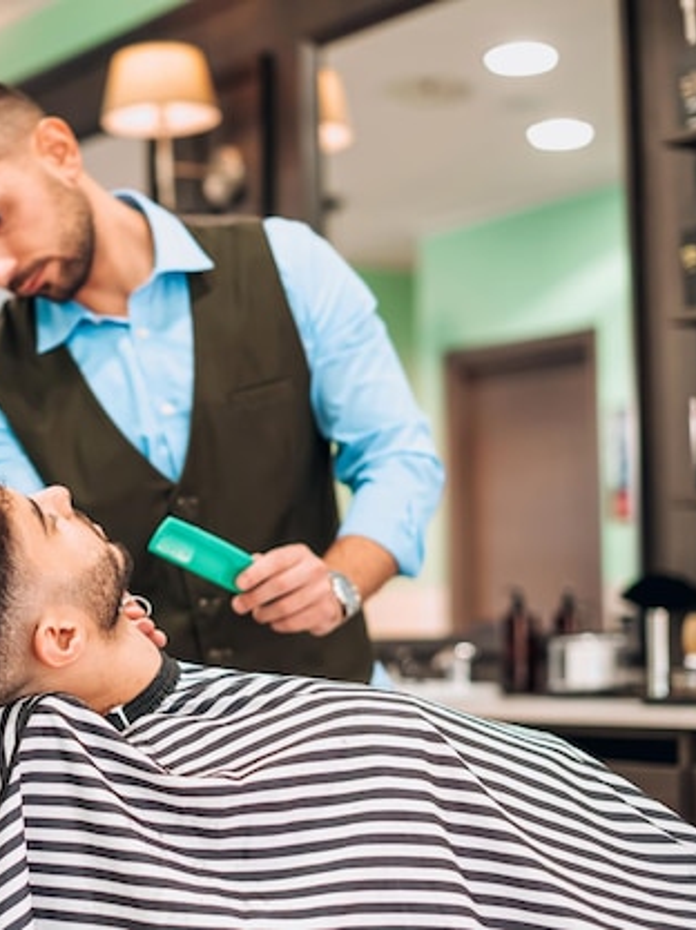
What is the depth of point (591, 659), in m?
3.467
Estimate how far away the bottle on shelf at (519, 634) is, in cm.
367.4
